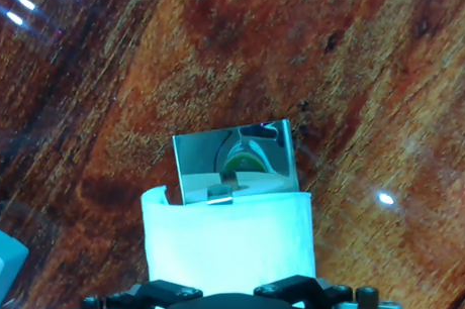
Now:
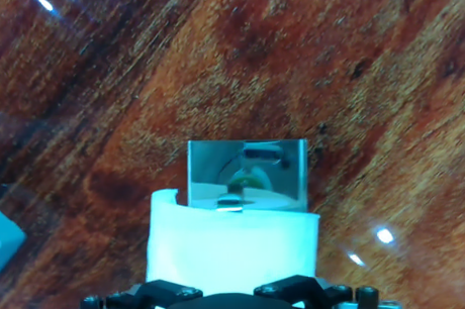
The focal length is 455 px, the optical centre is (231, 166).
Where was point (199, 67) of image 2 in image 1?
[172, 60]
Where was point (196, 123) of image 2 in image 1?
[178, 117]
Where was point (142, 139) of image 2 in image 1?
[126, 141]
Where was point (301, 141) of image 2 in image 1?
[284, 121]
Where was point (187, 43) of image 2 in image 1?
[157, 38]
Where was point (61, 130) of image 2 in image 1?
[45, 142]
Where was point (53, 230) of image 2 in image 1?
[54, 241]
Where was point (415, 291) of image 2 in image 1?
[419, 252]
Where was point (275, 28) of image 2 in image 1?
[242, 11]
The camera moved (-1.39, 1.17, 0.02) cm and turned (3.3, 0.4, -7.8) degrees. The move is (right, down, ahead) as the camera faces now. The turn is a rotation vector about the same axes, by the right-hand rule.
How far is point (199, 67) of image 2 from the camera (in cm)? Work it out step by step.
Same point in image 1: (172, 60)
Lens distortion: small
Corrected for the turn = (172, 60) rotated by (-3.3, -0.4, 7.8) degrees = (183, 80)
Shift in x = 183 - 199 = -16 px
Pixels from centre = 183 - 231 = -48 px
Depth = (focal length * move right - pixels from centre * move ahead) / shift = (455 * (-1.39) - (-48) * 0.02) / (-16) = (-632.45 - (-0.96)) / (-16) = -631.49 / (-16) = 39.5 cm
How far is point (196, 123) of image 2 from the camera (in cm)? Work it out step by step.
Same point in image 1: (178, 117)
Lens distortion: small
Corrected for the turn = (178, 117) rotated by (-3.3, -0.4, 7.8) degrees = (180, 136)
Shift in x = 180 - 196 = -16 px
Pixels from centre = 180 - 231 = -51 px
Depth = (focal length * move right - pixels from centre * move ahead) / shift = (455 * (-1.39) - (-51) * 0.02) / (-16) = (-632.45 - (-1.02)) / (-16) = -631.43 / (-16) = 39.5 cm
